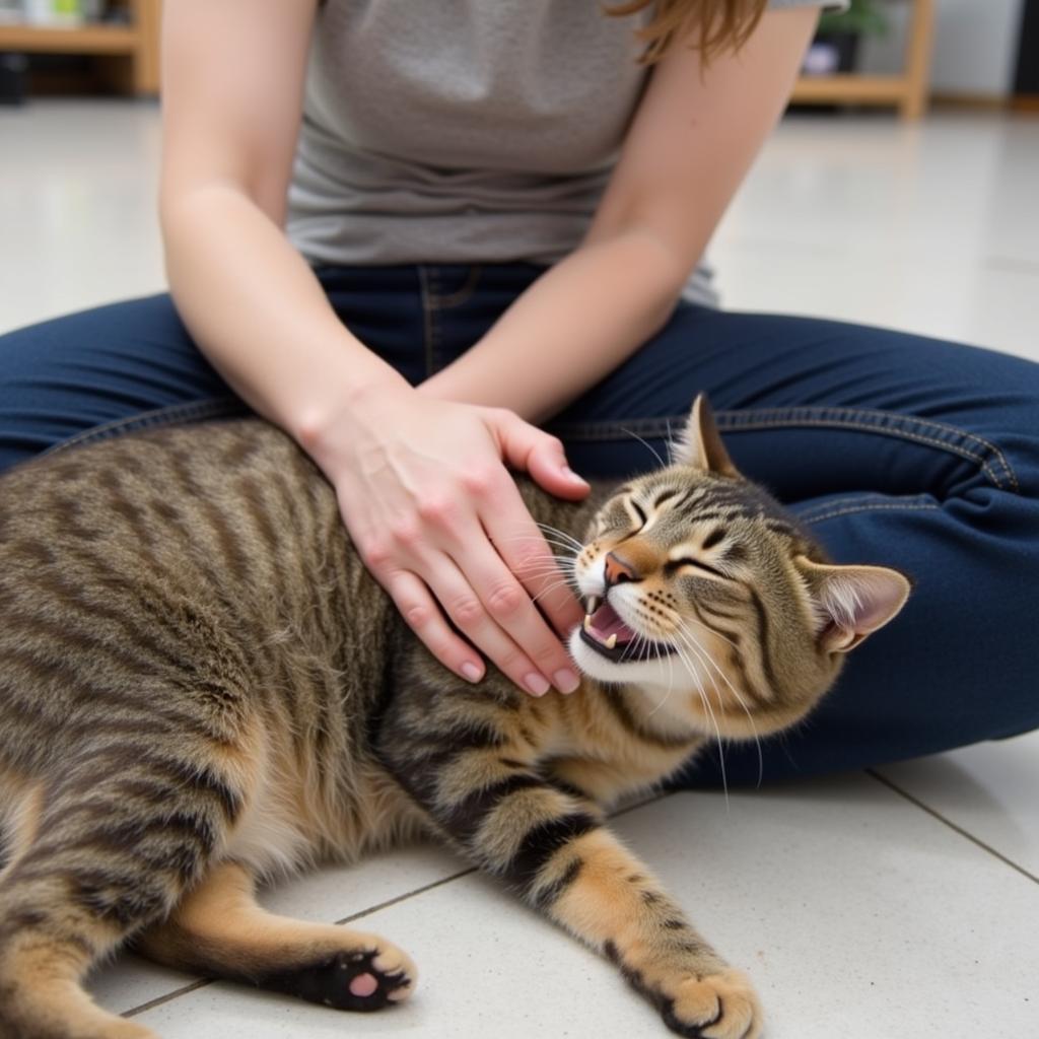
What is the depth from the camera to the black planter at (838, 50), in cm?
758.2
